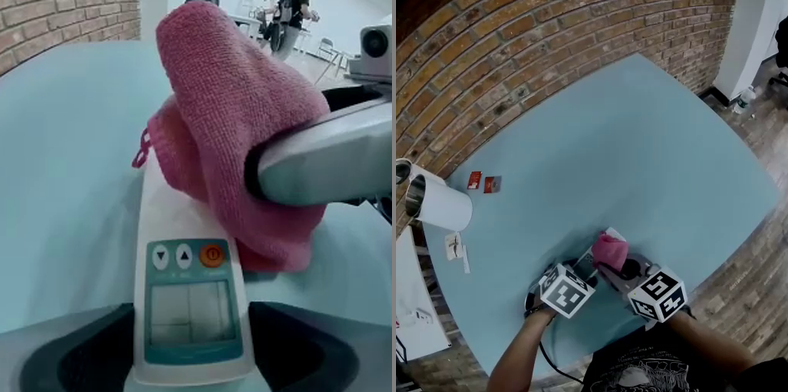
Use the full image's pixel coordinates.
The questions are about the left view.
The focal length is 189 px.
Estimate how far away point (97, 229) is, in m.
0.120
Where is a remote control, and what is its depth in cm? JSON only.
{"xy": [187, 309], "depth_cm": 8.0}
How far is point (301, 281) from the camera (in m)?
0.111
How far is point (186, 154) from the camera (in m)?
0.072
